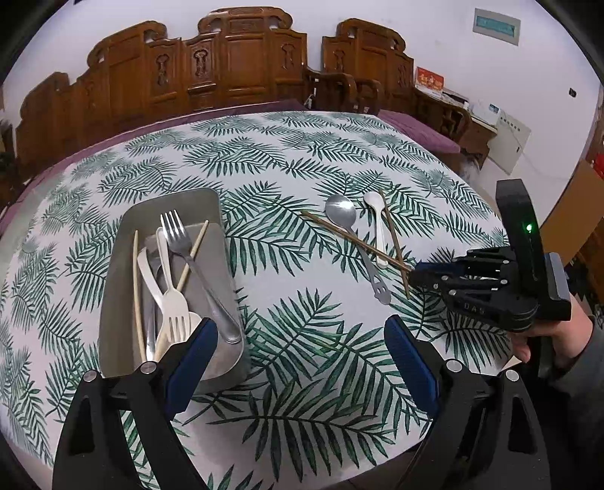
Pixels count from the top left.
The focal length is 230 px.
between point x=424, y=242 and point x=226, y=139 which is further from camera point x=226, y=139
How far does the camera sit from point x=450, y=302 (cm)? 17.1
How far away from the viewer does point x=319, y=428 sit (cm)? 14.9
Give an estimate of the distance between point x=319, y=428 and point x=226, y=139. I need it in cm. 54.9
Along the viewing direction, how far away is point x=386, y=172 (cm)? 41.4
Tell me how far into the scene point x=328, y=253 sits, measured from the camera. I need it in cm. 26.8
